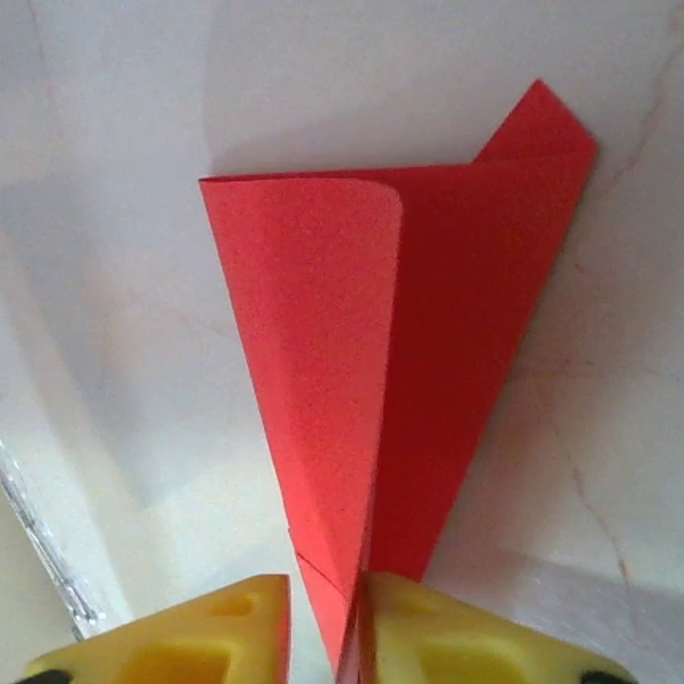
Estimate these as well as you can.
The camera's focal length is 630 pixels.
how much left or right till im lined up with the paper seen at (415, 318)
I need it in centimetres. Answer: Right by 1.3 cm
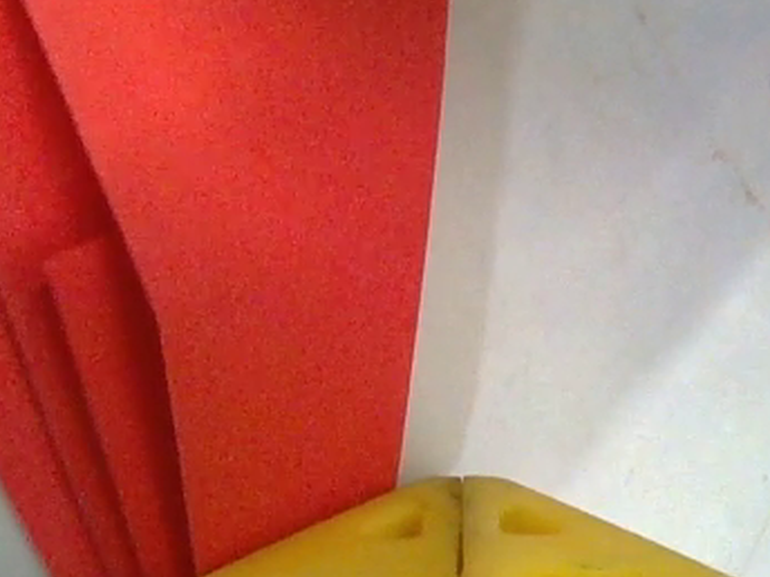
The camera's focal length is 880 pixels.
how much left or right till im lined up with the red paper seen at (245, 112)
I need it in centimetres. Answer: Left by 1.9 cm
